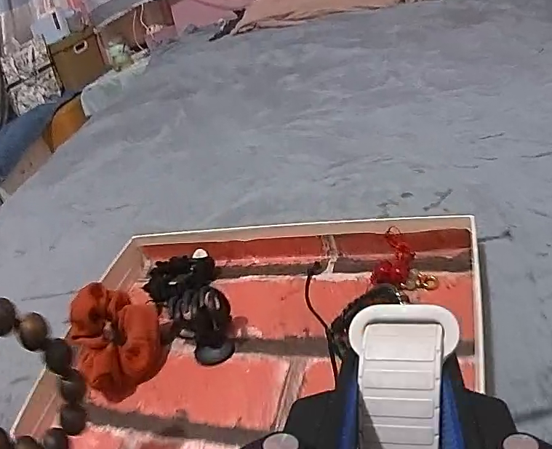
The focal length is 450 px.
| which nearer the spot at <101, 69> or the white-strapped watch at pixel <399, 420> | the white-strapped watch at pixel <399, 420> |
| the spot at <140, 209> distance to camera | 57.6 centimetres |
| the spot at <548, 47> depth value | 66.4 centimetres |
| the spot at <49, 132> z distance from camera | 183.2 centimetres |
